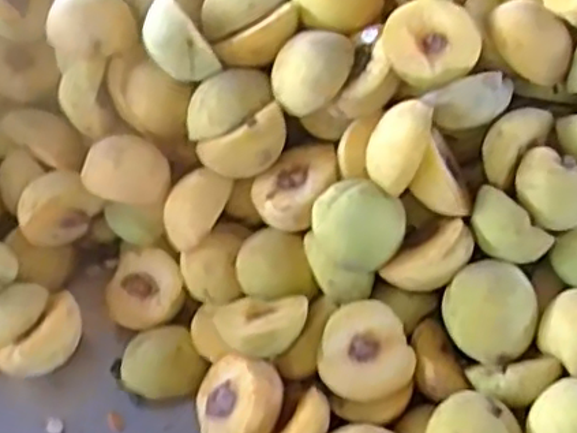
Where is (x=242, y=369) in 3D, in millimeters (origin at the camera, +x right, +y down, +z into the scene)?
(-29, 95, 478)

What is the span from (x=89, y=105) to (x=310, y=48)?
16.5 centimetres

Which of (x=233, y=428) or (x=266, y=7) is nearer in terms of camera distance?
(x=233, y=428)

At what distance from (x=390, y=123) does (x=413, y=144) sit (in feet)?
0.084

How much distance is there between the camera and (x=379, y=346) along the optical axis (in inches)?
18.91

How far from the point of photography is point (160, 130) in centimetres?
56.3

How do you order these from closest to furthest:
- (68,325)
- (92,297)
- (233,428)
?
(233,428)
(68,325)
(92,297)

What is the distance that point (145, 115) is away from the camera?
55.9cm

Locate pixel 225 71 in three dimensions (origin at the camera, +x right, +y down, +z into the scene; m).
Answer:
(-0.043, -0.101, 0.549)

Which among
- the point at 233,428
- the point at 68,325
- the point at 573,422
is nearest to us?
the point at 573,422

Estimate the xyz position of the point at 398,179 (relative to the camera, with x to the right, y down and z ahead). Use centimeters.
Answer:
(6.9, -2.3, 48.1)

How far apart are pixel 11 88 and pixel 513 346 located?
16.12 inches

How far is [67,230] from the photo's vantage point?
57.5 centimetres

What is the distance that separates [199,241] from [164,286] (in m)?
0.048

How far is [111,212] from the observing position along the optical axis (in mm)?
581

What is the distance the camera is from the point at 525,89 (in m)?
0.525

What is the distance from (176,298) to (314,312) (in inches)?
3.98

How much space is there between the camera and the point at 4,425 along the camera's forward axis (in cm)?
51.8

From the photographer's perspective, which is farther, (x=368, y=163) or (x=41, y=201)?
(x=41, y=201)

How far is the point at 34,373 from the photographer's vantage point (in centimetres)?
52.2

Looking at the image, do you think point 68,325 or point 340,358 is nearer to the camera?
point 340,358

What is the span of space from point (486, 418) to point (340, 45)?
256 mm

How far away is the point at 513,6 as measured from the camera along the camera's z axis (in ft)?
1.651
